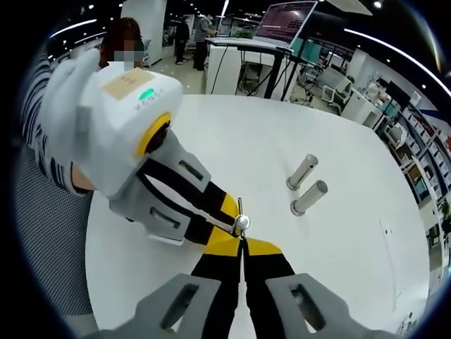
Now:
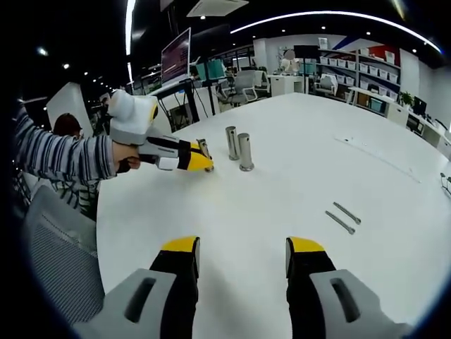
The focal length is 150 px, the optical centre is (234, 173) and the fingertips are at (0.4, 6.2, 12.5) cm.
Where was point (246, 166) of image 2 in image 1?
[298, 209]
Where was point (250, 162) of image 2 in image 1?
[305, 209]
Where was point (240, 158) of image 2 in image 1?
[298, 195]
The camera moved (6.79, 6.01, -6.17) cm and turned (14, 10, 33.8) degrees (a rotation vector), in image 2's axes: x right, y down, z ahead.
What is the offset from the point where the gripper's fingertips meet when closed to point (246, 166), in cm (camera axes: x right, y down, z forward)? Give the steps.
In image 1: (298, 209)
Lens distortion: too large to triangulate
Depth ≈ 26.2 cm
Right of the camera = (x - centre x) · depth / focal length = (246 - 234) · 26.2 / 150 = 2.1 cm
Down from the camera = (y - centre y) · depth / focal length = (166 - 173) · 26.2 / 150 = -1.2 cm
Offset = (right, down, depth) - fingertips = (2.1, -1.2, 26.2) - (0.4, 6.2, 12.5) = (1.7, -7.4, 13.7) cm
Is that point where the fingertips would close? no
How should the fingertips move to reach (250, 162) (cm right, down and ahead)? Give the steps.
In image 1: (305, 209)
Lens distortion: too large to triangulate
Depth ≈ 26.0 cm
Right of the camera = (x - centre x) · depth / focal length = (250 - 234) · 26.0 / 150 = 2.8 cm
Down from the camera = (y - centre y) · depth / focal length = (162 - 173) · 26.0 / 150 = -1.9 cm
Offset = (right, down, depth) - fingertips = (2.8, -1.9, 26.0) - (0.4, 6.2, 12.5) = (2.4, -8.1, 13.5) cm
Is that point where the fingertips would close? no
